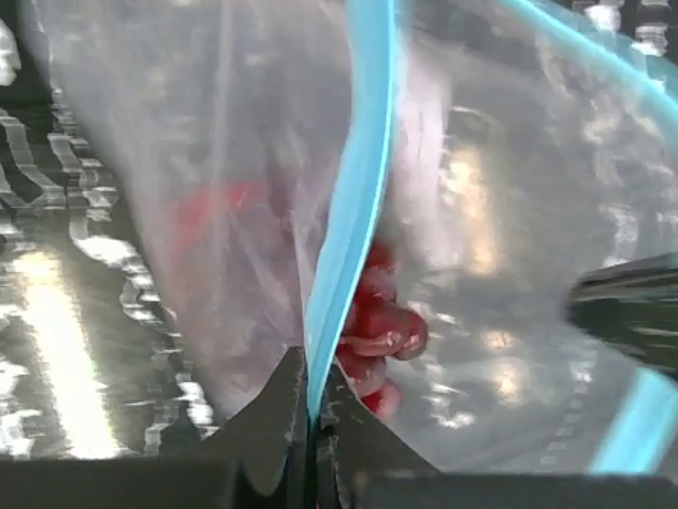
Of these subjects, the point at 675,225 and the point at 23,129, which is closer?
the point at 23,129

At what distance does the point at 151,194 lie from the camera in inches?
13.71

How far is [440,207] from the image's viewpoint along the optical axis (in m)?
0.41

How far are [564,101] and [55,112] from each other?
33.2 centimetres

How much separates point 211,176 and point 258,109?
0.164 ft

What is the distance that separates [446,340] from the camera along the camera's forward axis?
415 mm

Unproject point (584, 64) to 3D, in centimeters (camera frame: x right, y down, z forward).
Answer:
(17.3, -13.4, 43.0)

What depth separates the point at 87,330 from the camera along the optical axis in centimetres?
34.3

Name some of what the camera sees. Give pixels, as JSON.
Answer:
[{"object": "light-blue zipper", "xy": [351, 216]}]

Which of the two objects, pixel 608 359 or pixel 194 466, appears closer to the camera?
pixel 194 466

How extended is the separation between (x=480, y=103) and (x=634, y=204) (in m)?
0.15

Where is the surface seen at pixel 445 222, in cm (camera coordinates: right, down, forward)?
(7.2, -2.1, 40.7)

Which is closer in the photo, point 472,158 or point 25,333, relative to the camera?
point 25,333

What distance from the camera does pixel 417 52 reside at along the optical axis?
0.39 m

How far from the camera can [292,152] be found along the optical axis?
1.215ft

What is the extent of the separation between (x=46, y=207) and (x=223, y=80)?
125mm

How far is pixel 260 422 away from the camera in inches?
3.60

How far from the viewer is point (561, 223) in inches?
17.11
